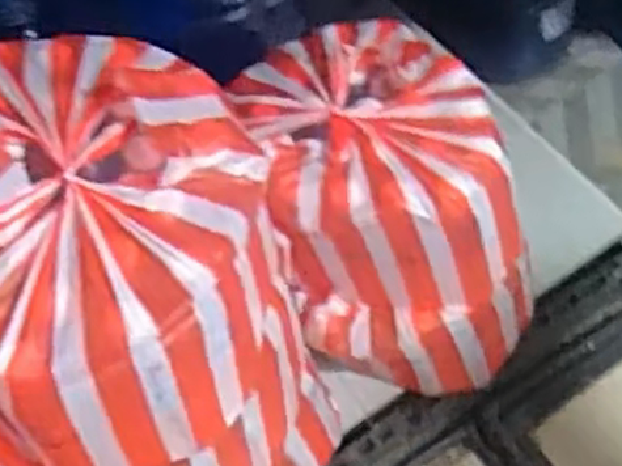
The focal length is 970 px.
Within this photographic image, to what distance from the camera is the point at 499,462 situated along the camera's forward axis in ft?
4.368

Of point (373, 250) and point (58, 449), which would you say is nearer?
point (58, 449)

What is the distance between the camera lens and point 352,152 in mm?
998

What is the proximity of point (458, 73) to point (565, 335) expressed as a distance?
1.554 feet

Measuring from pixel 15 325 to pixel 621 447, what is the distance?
93.1 centimetres

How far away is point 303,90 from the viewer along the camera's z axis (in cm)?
107.3

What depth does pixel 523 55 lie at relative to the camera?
1.627 metres

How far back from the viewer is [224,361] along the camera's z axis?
32.73 inches

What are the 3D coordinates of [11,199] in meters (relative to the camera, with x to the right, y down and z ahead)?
(-0.233, -0.026, 0.776)

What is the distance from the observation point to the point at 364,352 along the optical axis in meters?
1.123

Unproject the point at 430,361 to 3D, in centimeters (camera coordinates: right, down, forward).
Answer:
(14.6, 15.8, 118.4)

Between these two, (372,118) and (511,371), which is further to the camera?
(511,371)

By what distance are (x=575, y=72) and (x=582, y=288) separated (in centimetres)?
48.0

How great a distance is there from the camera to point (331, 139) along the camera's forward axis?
100.8 cm

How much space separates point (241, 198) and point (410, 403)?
21.30 inches

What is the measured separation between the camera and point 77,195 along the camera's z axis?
0.779 meters

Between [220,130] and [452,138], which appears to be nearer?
[220,130]

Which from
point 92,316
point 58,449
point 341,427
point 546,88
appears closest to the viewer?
point 92,316

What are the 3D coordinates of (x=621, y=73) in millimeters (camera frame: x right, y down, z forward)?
(535, -274, 1628)

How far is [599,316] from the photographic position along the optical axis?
1383 millimetres

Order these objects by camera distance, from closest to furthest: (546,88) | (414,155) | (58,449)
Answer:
(58,449) → (414,155) → (546,88)

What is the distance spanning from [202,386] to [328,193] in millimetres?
249

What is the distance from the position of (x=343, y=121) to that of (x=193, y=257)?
1.041 ft
